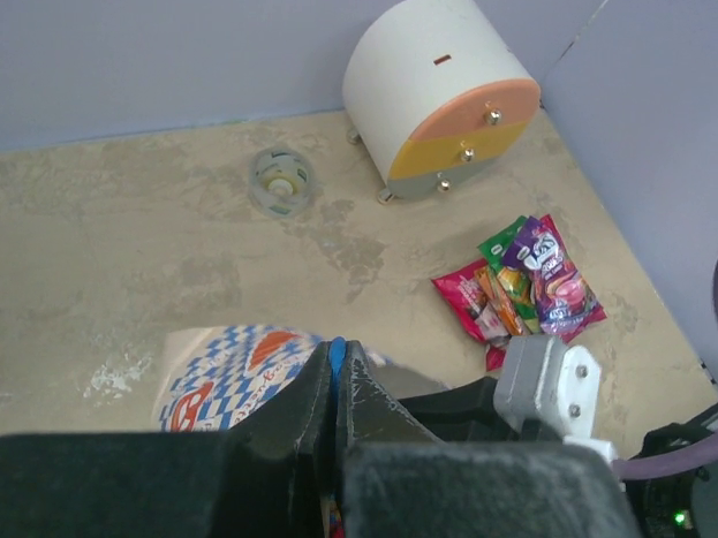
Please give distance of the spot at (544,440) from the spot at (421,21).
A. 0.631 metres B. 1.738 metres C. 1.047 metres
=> A.
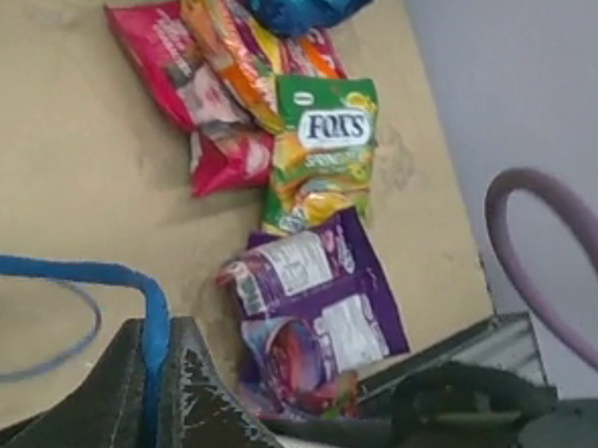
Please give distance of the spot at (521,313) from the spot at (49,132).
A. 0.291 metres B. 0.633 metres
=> B.
